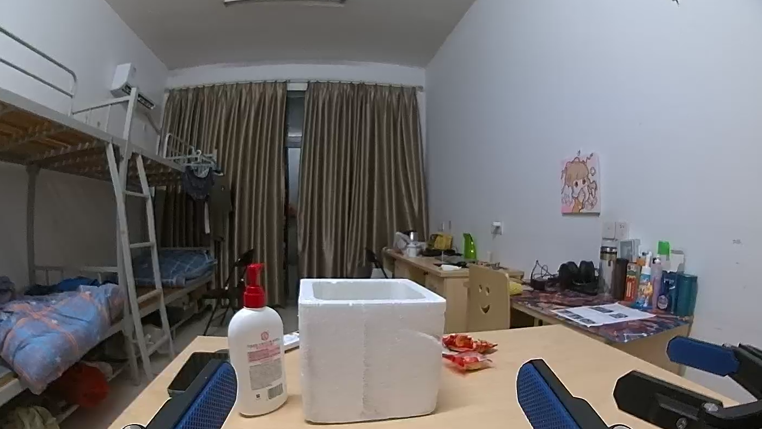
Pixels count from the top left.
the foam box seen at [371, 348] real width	17.1 centimetres.
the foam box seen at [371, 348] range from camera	37.8 centimetres.
